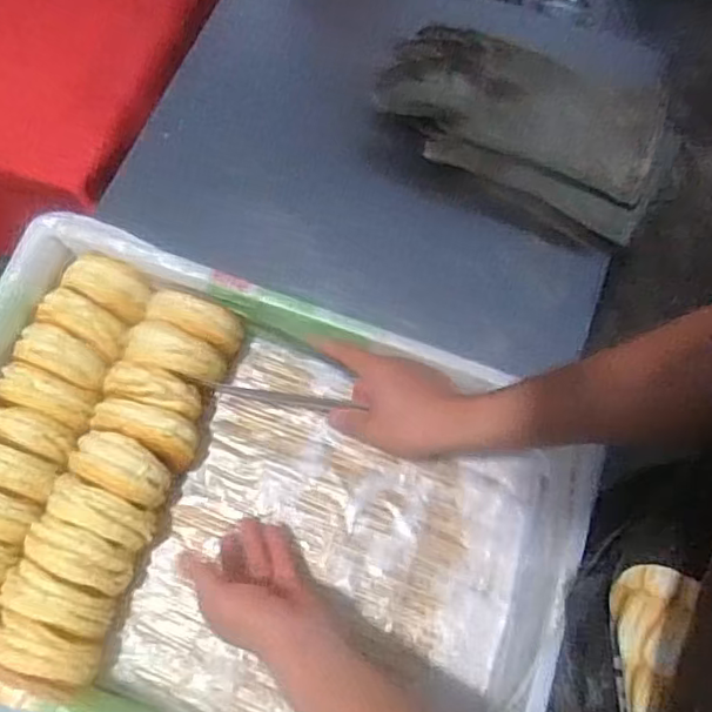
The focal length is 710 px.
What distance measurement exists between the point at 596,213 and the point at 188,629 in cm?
64.3

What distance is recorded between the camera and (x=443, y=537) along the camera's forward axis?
739 mm

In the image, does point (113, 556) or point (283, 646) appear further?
point (113, 556)

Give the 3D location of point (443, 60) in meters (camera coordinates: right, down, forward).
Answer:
(0.105, -0.355, 0.851)

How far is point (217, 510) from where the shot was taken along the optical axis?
736 millimetres

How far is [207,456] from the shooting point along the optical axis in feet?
2.469

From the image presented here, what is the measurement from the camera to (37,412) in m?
0.665

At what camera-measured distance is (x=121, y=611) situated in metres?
0.677

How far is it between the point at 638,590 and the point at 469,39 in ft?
2.318

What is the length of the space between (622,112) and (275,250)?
433 mm

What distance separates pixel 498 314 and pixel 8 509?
0.561 metres

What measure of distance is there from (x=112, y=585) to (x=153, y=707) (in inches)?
4.68

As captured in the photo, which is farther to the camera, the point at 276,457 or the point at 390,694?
the point at 276,457

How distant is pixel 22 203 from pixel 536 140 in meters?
0.769

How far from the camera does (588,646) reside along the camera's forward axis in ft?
1.695

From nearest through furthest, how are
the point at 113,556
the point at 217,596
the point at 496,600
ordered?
1. the point at 217,596
2. the point at 113,556
3. the point at 496,600

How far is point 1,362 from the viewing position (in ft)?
2.253

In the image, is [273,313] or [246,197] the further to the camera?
[246,197]

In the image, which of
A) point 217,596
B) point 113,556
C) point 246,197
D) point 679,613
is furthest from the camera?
point 246,197

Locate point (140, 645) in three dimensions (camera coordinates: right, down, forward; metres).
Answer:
(-0.210, 0.281, 0.690)

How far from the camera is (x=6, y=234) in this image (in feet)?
3.897

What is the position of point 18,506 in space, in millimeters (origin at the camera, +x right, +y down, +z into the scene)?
(-314, 140, 650)

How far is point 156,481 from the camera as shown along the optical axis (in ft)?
2.203
